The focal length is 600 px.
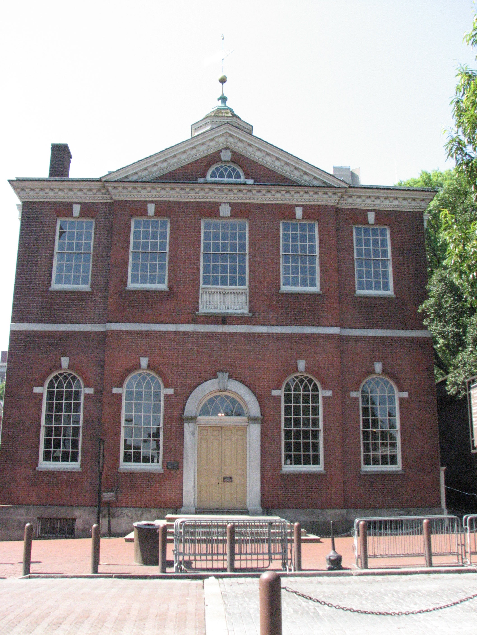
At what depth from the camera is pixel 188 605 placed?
9125 mm

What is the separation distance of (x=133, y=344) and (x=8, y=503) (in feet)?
19.1

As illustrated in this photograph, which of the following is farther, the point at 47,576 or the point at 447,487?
the point at 447,487

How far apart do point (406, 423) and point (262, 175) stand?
917cm

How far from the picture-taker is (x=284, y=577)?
11.3 meters

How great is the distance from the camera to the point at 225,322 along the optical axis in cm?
1820

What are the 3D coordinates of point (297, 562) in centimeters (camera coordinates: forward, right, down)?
(1168, 116, 481)

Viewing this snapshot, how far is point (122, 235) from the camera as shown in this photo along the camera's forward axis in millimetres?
18859

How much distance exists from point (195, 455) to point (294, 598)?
26.3 ft

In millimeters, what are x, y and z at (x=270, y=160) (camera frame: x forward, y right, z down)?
(19484, 1039, -5136)

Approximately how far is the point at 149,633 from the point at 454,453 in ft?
60.3

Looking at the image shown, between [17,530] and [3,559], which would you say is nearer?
[3,559]

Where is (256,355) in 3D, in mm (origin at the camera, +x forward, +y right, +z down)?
(18109, 553, 1158)

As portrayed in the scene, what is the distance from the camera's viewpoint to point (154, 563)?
12.3m

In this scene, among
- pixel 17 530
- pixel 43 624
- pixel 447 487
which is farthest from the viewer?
pixel 447 487

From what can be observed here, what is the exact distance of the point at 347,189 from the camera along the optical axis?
63.4 feet

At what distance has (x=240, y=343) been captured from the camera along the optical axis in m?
18.1

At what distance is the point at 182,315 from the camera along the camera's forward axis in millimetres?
18281

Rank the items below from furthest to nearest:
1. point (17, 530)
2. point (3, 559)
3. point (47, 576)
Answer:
point (17, 530) > point (3, 559) > point (47, 576)

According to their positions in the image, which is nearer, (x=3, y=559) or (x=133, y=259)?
(x=3, y=559)

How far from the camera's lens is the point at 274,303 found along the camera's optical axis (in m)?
18.5

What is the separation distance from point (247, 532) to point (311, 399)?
6.07 meters

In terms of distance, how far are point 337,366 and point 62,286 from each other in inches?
354
